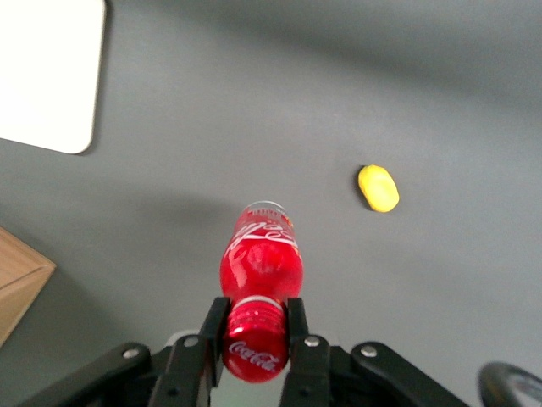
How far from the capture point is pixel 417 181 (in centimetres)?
55.7

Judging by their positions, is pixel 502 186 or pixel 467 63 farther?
pixel 502 186

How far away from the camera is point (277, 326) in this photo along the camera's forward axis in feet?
0.411

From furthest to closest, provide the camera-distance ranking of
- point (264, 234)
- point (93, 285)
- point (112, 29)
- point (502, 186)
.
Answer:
point (93, 285) > point (502, 186) > point (112, 29) > point (264, 234)

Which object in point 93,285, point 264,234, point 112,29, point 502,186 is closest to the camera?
point 264,234

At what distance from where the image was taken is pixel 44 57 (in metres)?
0.519

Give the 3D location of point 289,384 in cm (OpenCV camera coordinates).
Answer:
(0.3, 4.4, 7.9)

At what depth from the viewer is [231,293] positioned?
16.5 centimetres

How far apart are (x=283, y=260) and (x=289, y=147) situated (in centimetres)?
38.8

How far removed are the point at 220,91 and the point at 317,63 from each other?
6.36 inches

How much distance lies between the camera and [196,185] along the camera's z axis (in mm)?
561

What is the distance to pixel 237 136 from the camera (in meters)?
0.544

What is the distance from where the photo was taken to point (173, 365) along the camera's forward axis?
9.5 centimetres

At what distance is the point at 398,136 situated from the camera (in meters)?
0.542

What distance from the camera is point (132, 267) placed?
593mm

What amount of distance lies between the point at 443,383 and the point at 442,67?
59.1cm

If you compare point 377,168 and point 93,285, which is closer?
point 377,168

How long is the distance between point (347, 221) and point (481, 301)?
0.300 meters

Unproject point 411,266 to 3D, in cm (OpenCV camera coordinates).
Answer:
(24.7, 11.4, 58.9)

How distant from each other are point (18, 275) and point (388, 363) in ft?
2.035

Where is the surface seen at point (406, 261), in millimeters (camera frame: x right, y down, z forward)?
(238, 104, 587)

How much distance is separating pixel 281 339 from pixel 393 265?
1.691ft
